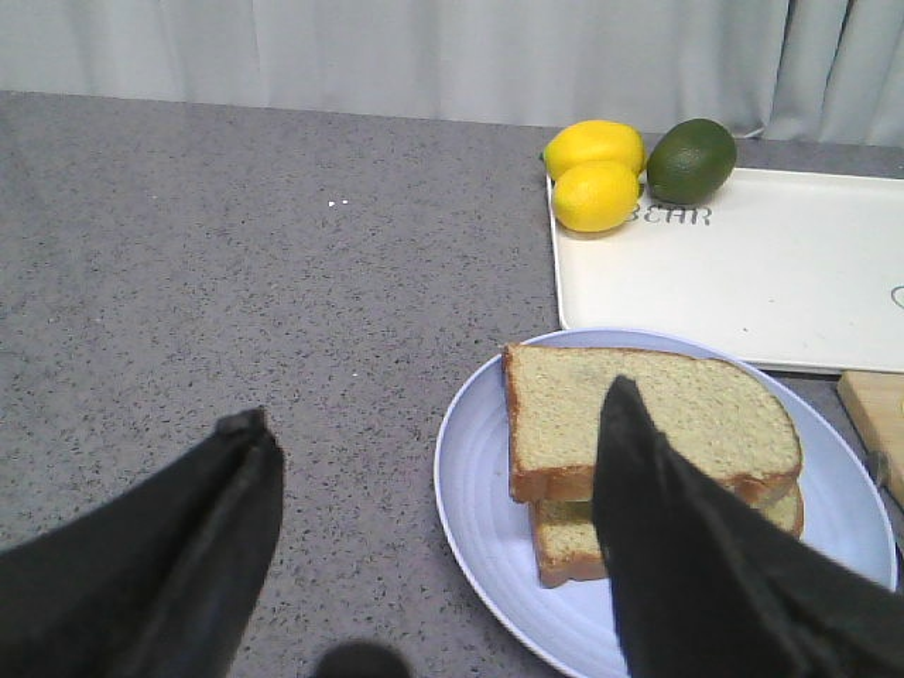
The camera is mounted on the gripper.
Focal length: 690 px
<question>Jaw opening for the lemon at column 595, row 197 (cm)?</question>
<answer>6.7</answer>
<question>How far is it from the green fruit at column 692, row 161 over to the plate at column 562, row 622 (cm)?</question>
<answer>39.7</answer>
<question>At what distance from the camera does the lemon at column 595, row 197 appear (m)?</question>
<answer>0.540</answer>
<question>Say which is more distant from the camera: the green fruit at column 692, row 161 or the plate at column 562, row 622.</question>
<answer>green fruit</answer>
